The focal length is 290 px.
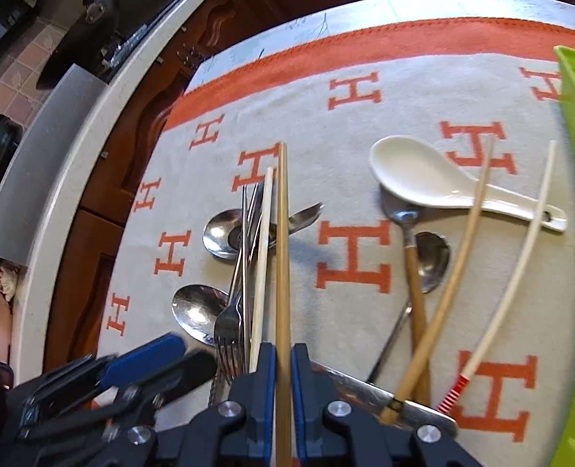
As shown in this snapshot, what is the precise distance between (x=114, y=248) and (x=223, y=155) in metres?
0.260

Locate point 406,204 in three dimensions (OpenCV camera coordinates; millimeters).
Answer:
(70, -19, 162)

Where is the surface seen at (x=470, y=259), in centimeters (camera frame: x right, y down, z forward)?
(9.9, 1.1, 13.5)

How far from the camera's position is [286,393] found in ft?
0.341

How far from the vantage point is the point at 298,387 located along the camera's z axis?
0.088 meters

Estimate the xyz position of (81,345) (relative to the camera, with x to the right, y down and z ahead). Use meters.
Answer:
(-0.309, 0.157, 0.333)

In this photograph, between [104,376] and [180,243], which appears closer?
[104,376]

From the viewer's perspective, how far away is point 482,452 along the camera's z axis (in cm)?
8.9

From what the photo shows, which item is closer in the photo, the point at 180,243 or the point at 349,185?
the point at 349,185

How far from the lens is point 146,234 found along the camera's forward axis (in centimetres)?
30.0

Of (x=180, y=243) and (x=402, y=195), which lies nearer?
(x=402, y=195)

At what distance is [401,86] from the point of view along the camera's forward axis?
203 millimetres

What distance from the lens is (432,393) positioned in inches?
4.63

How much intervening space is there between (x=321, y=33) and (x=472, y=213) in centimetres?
29.3

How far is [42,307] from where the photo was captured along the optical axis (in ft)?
0.894

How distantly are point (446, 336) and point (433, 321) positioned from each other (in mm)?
17

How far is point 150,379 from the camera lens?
0.112m

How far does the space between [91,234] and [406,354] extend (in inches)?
16.85

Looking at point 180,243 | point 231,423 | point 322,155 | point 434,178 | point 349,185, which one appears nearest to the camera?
point 231,423

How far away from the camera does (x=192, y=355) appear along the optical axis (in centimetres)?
12.8

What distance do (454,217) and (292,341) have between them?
4.79 inches

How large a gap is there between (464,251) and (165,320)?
0.234m

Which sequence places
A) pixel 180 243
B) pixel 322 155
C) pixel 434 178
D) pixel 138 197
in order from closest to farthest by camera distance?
pixel 434 178
pixel 322 155
pixel 180 243
pixel 138 197
